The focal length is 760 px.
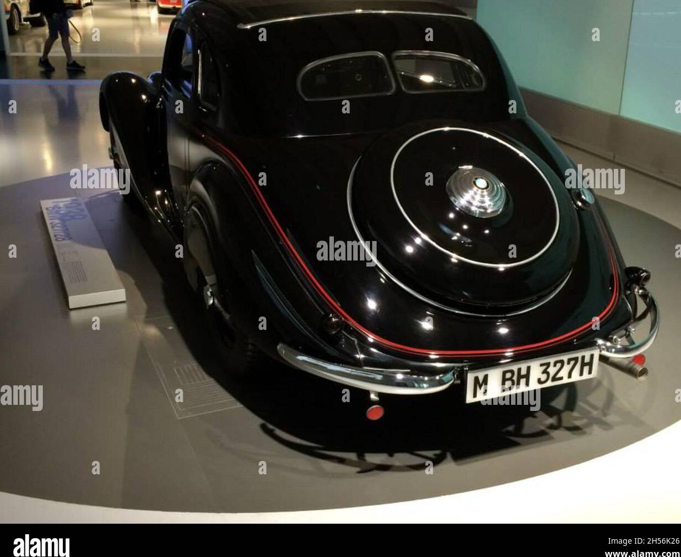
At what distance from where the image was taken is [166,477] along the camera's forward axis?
2.81 m

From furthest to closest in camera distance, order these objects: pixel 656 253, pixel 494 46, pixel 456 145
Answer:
pixel 656 253 → pixel 494 46 → pixel 456 145

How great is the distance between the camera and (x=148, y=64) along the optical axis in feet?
38.8

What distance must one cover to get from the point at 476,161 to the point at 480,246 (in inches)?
17.5

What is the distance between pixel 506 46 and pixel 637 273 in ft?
20.0

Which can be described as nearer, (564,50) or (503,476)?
(503,476)

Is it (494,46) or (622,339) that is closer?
(622,339)

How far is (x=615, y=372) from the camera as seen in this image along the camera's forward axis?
3584 millimetres

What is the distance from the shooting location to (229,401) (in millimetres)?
3292

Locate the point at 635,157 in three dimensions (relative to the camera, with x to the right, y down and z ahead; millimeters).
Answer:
(2633, -1077, 6771)

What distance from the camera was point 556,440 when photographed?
10.1ft

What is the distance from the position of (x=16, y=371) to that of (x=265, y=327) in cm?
138

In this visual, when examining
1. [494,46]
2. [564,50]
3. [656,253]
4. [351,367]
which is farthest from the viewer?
[564,50]

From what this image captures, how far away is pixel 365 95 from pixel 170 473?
1.87 metres

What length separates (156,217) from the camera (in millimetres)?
4407

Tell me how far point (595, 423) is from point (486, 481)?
660 millimetres

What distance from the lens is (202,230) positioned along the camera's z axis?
3.35 metres

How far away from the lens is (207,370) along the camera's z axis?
3.54 meters

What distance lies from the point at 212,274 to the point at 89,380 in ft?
2.58

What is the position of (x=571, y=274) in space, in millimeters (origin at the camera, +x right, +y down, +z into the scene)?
(919, -18, 3012)

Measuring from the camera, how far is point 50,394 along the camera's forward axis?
3349 millimetres

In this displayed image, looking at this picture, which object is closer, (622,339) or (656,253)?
(622,339)

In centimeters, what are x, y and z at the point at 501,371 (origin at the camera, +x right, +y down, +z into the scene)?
(57, 33, 270)
